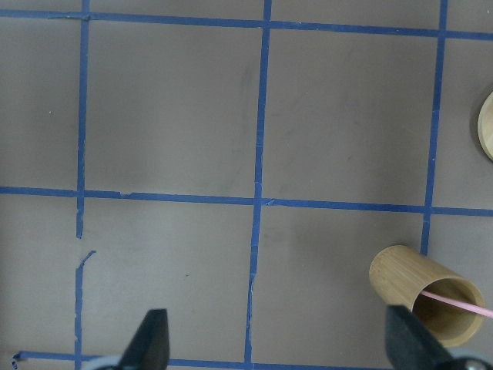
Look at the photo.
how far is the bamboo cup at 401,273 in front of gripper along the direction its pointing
25.7 cm ahead.

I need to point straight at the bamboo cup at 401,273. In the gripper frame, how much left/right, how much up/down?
It's 16.9 cm to the right and 7.1 cm down in the gripper's frame.

